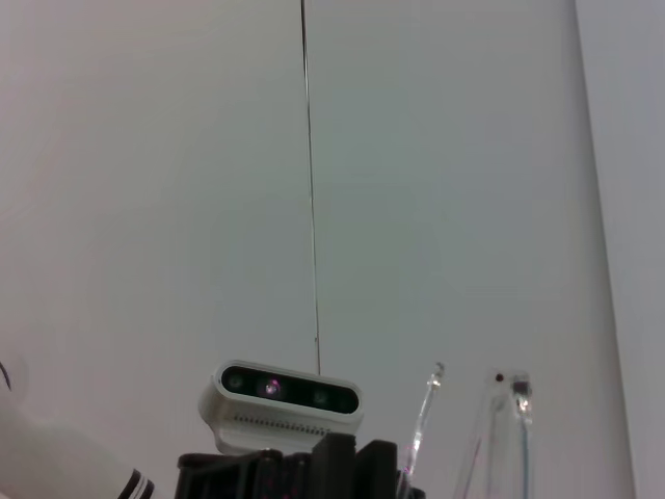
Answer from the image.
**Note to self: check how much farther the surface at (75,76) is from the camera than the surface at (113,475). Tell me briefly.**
Roughly 0.338 metres farther from the camera.

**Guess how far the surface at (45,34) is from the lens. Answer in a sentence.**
I'd say 0.737 metres.

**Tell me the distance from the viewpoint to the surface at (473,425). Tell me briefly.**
0.762 metres, roughly.

